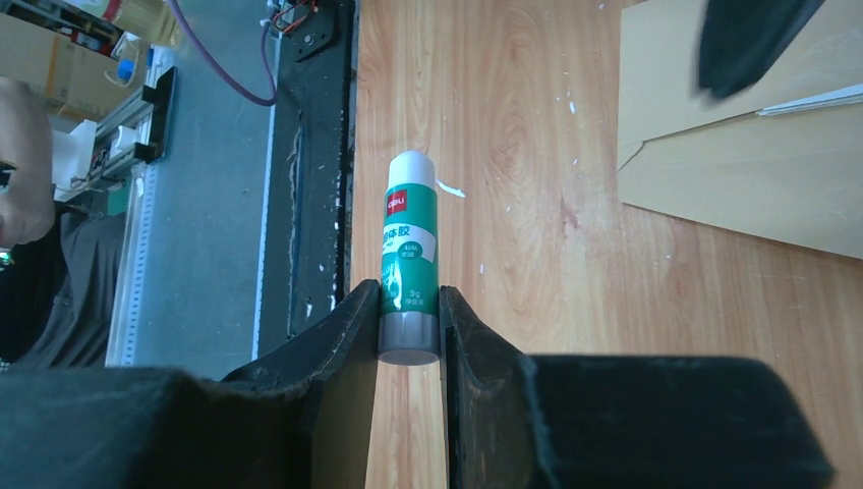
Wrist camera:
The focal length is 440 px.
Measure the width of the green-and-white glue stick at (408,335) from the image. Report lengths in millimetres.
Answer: 18
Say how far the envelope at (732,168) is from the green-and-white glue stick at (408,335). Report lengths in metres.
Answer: 0.205
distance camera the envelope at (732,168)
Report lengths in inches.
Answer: 9.0
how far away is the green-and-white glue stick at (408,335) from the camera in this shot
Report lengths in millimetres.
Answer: 126
